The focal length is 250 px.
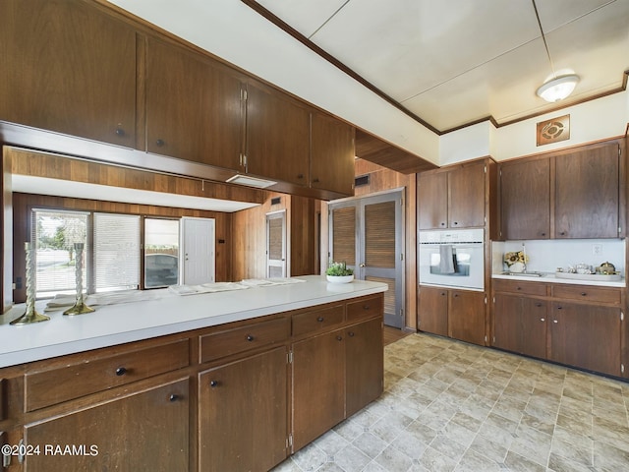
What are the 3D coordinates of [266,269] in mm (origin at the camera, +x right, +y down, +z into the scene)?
(-1047, 745, 5598)

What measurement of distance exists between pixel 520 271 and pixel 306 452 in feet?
10.9

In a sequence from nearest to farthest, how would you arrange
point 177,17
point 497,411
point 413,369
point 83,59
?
point 83,59
point 177,17
point 497,411
point 413,369

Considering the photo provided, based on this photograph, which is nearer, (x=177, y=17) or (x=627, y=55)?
(x=177, y=17)

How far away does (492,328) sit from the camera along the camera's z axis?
319 cm

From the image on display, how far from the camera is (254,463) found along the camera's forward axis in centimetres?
136

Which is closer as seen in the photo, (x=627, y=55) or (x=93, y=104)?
(x=93, y=104)

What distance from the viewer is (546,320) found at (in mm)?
2832

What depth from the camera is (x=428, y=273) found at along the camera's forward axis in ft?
12.0

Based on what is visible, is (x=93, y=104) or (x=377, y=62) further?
(x=377, y=62)

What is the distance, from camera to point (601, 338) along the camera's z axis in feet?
8.29

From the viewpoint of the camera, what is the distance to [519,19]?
6.09ft

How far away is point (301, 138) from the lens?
2002mm

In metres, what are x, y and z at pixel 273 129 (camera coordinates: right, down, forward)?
(-0.30, -0.77, 1.84)

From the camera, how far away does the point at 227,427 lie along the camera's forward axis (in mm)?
1262

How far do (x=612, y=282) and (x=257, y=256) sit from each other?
555cm

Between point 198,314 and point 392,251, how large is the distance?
3.35m

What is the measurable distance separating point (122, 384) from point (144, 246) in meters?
5.87

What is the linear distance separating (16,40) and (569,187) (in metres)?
4.52

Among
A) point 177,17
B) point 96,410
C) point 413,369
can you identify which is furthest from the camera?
point 413,369

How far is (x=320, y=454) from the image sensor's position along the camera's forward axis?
159 centimetres

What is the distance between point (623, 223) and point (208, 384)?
396 centimetres

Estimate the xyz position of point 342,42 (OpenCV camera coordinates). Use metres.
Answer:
(0.22, -1.55, 2.05)
